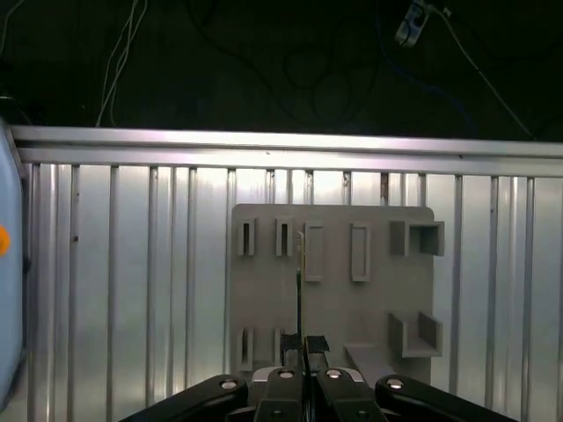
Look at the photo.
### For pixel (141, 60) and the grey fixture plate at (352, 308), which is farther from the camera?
Pixel (141, 60)

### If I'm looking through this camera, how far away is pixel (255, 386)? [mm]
109 millimeters

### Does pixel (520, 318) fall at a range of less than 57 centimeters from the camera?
Yep

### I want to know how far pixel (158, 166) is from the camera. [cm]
35.6 centimeters

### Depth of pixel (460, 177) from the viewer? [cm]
37.0 centimeters

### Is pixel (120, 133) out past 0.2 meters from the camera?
Yep

